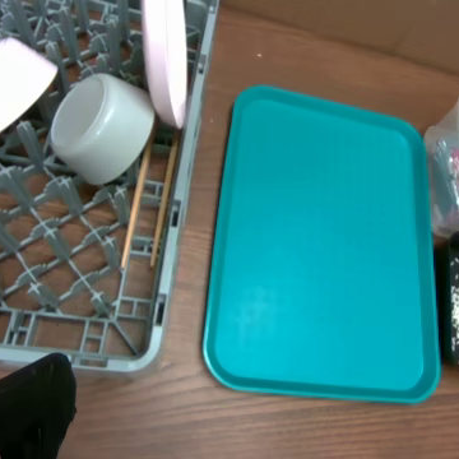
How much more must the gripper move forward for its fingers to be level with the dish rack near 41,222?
In the pointing direction, the distance still to close between the jaws and the dish rack near 41,222 is 13.1 inches.

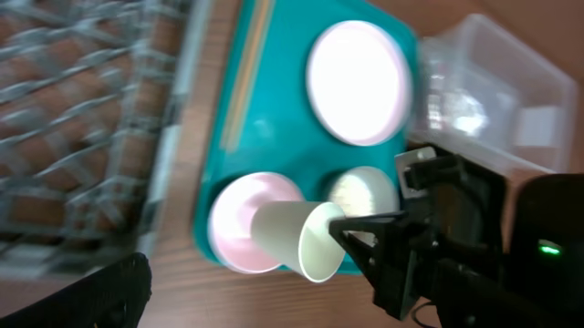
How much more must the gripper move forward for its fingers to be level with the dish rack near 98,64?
In the pointing direction, the distance still to close between the jaws and the dish rack near 98,64 is 9.9 inches.

